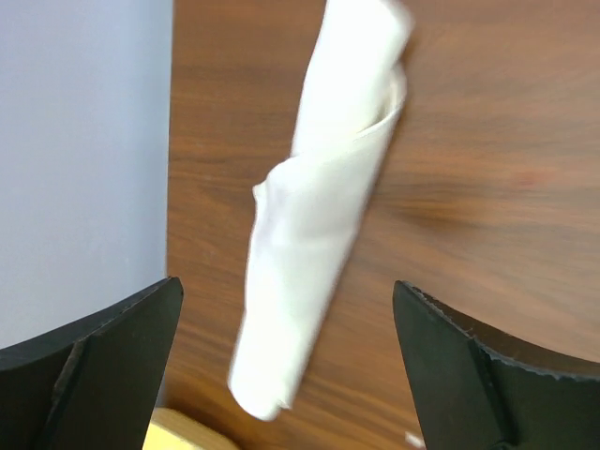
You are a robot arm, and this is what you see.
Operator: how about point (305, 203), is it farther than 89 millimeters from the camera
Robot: yes
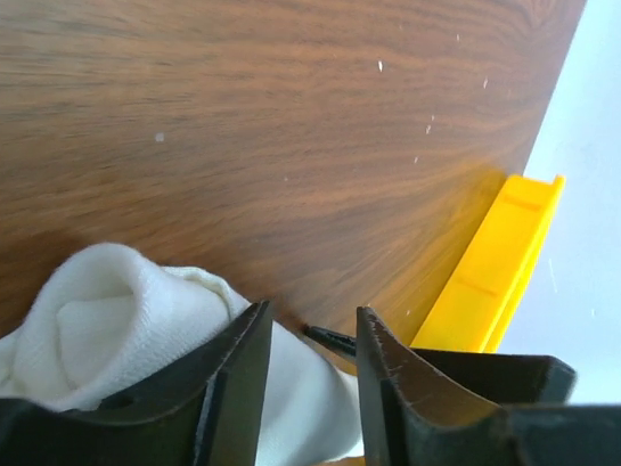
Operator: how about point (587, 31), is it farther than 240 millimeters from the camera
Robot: yes
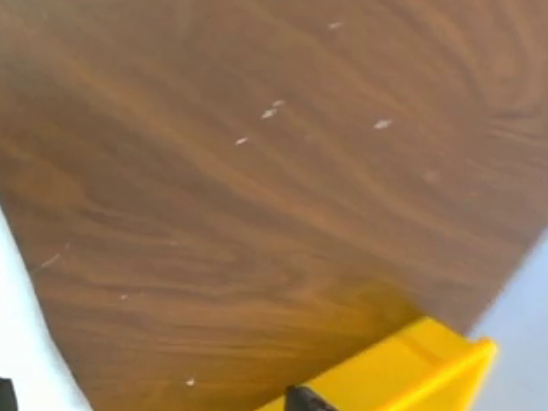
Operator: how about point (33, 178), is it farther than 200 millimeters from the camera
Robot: yes
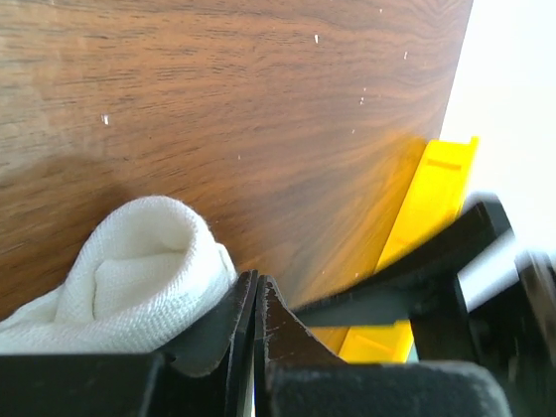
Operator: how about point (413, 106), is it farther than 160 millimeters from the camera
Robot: yes
